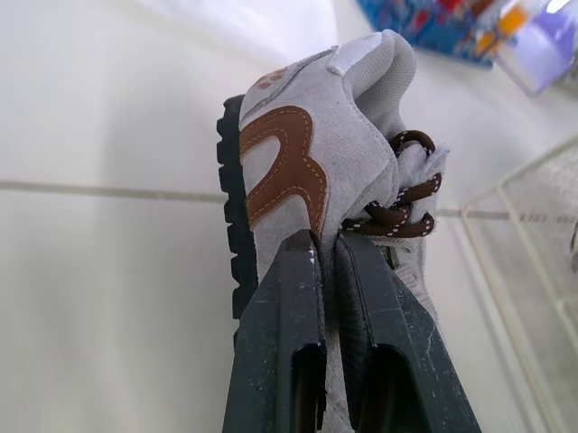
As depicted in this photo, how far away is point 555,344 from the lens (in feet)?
0.837

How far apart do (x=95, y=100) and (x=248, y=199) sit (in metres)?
0.102

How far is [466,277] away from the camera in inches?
9.54

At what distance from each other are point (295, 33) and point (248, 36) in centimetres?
4.8

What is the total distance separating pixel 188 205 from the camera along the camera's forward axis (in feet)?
0.528

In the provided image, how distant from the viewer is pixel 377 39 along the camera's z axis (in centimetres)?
11.8

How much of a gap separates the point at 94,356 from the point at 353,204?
0.320 ft

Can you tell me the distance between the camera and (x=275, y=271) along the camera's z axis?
0.076m

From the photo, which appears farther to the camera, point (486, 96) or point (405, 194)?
point (486, 96)

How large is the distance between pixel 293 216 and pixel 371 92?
5.8 centimetres

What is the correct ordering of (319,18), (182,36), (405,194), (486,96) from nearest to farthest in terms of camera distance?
(405,194) < (182,36) < (319,18) < (486,96)

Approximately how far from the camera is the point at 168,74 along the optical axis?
0.639 ft

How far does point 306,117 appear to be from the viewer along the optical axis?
11.2 cm

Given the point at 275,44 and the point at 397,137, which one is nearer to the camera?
the point at 397,137

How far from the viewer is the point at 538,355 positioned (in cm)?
24.1

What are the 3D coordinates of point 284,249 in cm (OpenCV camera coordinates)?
(-0.1, 0.8, 8.3)

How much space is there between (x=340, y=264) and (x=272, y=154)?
50 mm

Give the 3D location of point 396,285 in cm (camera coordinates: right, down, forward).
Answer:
(2.1, 1.4, 7.1)

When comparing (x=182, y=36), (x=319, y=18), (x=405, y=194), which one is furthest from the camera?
(x=319, y=18)

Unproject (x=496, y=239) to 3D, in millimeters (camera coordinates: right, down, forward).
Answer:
(164, 20, 280)

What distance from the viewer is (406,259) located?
0.354ft

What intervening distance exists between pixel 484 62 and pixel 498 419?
1.439 ft

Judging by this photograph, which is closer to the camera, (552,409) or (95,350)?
(95,350)
